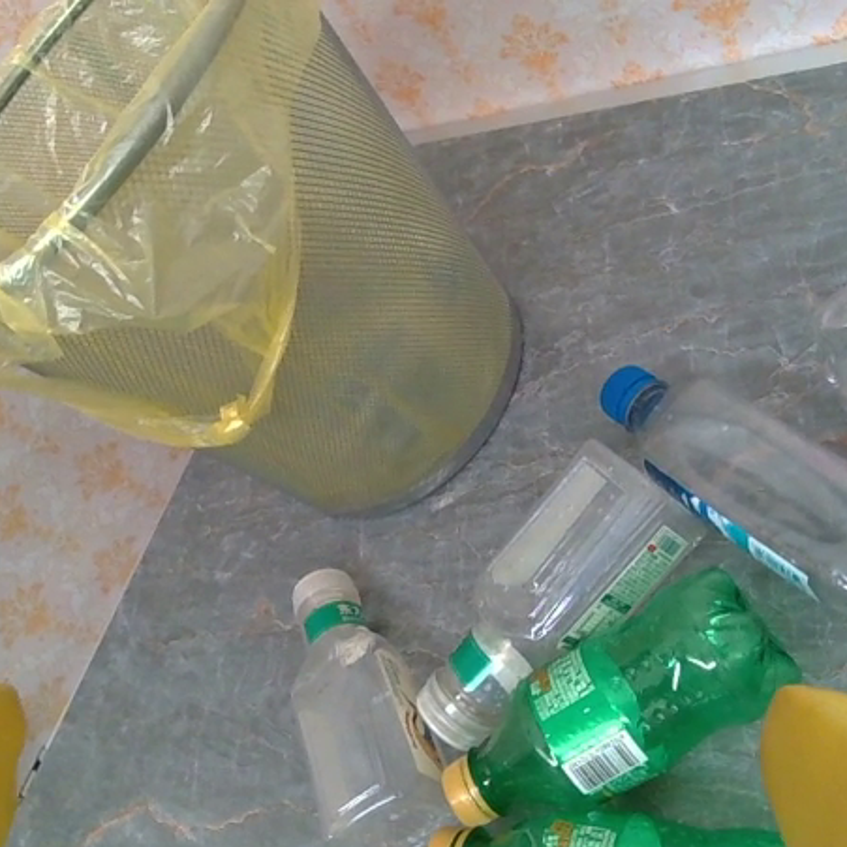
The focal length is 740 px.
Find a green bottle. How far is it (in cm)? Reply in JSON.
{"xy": [600, 722], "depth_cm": 29.5}
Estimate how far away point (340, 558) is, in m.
0.498
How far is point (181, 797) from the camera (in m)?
0.487
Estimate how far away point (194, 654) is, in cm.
54.0
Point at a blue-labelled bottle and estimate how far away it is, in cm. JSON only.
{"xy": [787, 498], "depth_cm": 29.9}
